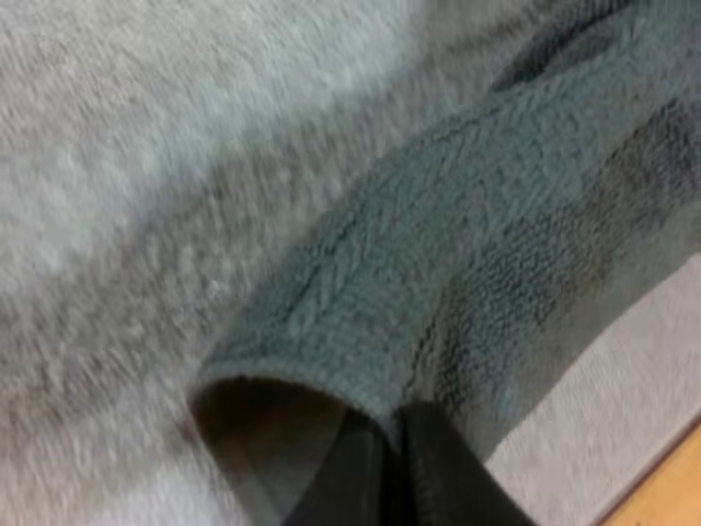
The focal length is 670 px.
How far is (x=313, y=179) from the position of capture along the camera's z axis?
0.22 metres

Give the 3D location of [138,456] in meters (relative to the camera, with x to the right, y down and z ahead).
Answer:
(-0.069, 0.055, 0.205)

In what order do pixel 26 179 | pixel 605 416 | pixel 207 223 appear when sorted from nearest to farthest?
1. pixel 26 179
2. pixel 207 223
3. pixel 605 416

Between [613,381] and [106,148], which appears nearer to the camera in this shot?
[106,148]

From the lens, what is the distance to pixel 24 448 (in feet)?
0.63

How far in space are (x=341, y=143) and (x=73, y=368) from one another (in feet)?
0.36

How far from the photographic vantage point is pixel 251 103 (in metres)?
0.21

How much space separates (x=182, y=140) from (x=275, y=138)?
30mm

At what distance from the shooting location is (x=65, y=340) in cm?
19.4

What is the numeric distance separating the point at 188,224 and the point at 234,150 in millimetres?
28

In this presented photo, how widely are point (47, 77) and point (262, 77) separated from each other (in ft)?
0.20

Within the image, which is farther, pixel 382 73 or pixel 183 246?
pixel 382 73

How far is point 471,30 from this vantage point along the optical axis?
24.7 cm

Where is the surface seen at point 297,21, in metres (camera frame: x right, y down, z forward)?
(-0.022, -0.083, 0.219)

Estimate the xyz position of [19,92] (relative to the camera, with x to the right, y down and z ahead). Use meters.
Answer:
(-0.096, -0.051, 0.186)

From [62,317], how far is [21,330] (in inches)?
0.44

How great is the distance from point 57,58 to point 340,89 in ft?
0.28

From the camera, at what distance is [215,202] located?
211 mm

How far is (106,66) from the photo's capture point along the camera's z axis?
0.20m

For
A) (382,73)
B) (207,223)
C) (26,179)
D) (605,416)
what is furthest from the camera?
(605,416)

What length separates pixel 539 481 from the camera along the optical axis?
0.917 feet

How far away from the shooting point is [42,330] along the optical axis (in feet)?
0.63

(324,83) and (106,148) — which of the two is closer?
(106,148)
